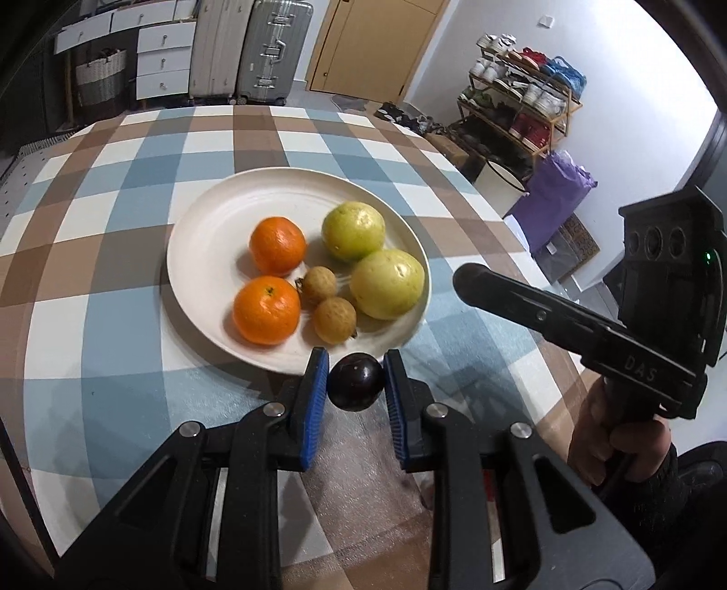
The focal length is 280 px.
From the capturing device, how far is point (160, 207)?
24.0cm

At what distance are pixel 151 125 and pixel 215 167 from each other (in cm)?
21.7

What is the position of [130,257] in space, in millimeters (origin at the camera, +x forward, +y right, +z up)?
(196, -208, 25)

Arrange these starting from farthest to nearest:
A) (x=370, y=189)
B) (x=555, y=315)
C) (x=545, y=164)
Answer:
1. (x=545, y=164)
2. (x=370, y=189)
3. (x=555, y=315)

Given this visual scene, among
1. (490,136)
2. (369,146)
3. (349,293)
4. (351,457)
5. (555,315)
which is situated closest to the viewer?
(555,315)

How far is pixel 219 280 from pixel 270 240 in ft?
0.186

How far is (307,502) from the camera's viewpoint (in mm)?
140

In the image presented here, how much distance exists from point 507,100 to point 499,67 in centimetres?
25.7

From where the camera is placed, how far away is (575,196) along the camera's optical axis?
3.735ft

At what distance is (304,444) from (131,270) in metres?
0.229

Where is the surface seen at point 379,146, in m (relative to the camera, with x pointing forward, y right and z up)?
(0.483, 0.045, 0.261)

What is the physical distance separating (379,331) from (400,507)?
144mm

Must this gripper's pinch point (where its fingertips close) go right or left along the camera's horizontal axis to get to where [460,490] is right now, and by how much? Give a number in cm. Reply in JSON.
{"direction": "right", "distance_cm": 2.3}

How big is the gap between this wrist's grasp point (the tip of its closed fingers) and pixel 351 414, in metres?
0.083

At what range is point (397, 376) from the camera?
9.9cm

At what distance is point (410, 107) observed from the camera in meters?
2.592

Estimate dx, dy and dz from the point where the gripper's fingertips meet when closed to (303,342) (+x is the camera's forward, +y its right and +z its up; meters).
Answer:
(0.076, -0.039, -0.009)

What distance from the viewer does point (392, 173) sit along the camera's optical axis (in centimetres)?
42.9

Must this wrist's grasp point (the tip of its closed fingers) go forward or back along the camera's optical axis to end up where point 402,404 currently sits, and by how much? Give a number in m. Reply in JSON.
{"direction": "back", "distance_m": 0.047}

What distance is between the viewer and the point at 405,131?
59.8 centimetres

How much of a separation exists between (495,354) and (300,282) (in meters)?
0.213

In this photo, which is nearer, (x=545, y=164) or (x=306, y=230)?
(x=306, y=230)

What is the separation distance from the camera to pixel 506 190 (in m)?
1.317

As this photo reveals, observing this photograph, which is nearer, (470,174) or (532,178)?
(532,178)

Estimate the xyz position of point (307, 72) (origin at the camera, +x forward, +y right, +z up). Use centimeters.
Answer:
(209.9, -46.3, 204.8)

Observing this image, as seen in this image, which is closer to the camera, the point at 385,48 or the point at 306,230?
the point at 306,230

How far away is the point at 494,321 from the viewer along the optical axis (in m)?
0.299
